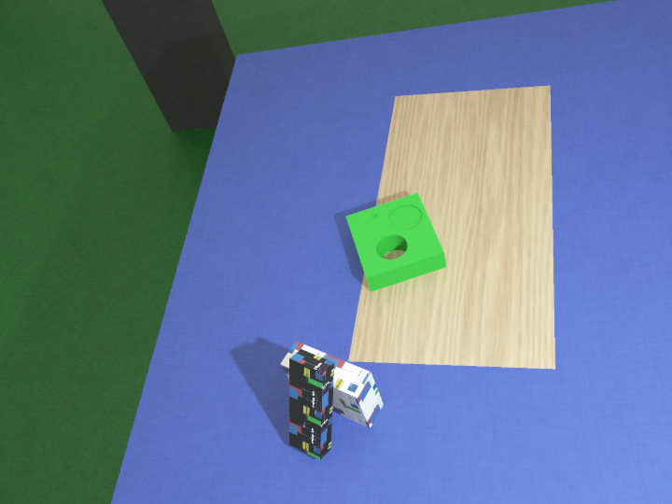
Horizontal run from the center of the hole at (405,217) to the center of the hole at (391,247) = 2.1 inches
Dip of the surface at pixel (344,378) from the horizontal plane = 0°
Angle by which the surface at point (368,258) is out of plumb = 90°
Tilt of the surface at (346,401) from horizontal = 90°
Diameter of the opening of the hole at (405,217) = 1.9 inches
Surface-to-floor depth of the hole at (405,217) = 0.2 inches
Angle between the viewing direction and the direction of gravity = 41°
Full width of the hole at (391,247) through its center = 1.7 inches
